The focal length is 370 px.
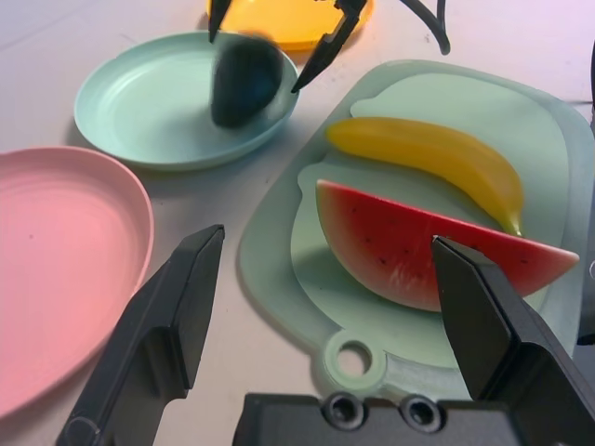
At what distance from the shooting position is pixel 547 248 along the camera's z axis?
170mm

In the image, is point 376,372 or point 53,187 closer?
point 376,372

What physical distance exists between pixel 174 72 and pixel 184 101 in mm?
51

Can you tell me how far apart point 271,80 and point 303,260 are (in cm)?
16.1

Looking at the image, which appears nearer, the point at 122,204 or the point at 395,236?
the point at 395,236

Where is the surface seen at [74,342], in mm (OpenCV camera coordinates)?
(-133, 70, 217)

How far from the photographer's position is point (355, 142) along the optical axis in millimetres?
285

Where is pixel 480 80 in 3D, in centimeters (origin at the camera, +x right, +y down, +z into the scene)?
(17.9, -14.2, 35.9)

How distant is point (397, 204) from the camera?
0.184 meters

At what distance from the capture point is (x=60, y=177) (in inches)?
11.53

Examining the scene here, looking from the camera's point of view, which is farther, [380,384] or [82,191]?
[82,191]

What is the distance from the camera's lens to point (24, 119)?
1.172 ft

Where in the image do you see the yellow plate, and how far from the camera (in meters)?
(287, 18), 0.432 meters

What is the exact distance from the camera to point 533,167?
11.17 inches

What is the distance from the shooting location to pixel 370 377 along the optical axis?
0.642ft

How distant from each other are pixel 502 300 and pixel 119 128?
0.333m

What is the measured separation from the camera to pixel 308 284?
0.231 meters

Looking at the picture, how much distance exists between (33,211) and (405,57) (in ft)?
1.238
